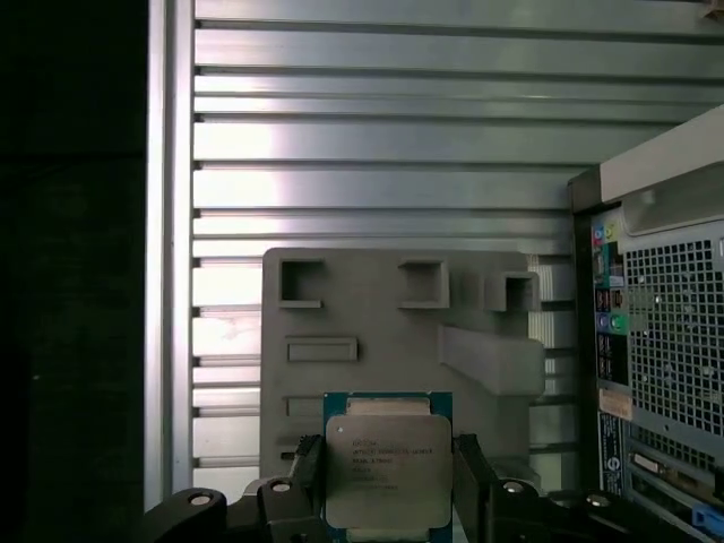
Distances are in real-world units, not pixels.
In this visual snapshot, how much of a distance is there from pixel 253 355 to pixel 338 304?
0.261ft

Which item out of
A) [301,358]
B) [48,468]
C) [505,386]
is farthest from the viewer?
[48,468]

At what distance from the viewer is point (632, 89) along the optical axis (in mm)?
392

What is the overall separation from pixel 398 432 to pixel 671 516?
276 millimetres

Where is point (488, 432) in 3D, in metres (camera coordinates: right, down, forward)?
(0.104, 0.126, 0.364)

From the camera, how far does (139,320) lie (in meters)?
1.157

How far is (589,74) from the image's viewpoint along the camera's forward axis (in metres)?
0.391

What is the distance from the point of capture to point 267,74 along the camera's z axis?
1.220 feet

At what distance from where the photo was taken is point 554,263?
381mm

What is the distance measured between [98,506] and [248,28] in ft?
4.085

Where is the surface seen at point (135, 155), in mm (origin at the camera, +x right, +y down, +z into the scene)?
(-590, -320, 1165)

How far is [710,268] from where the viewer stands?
0.827 ft

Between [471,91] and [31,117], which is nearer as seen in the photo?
[471,91]

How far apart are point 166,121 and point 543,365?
33.3 centimetres

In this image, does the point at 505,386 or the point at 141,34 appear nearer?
the point at 505,386

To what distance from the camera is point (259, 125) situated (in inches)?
14.52

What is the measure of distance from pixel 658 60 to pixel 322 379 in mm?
405

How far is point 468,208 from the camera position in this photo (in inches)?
14.88

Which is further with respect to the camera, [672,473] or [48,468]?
[48,468]

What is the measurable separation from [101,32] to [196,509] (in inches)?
56.77

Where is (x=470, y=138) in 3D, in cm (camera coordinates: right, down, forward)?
(9.3, -11.8, 38.0)

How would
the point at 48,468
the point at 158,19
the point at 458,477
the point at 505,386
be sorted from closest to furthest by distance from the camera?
the point at 458,477
the point at 505,386
the point at 158,19
the point at 48,468

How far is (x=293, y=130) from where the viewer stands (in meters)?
0.370
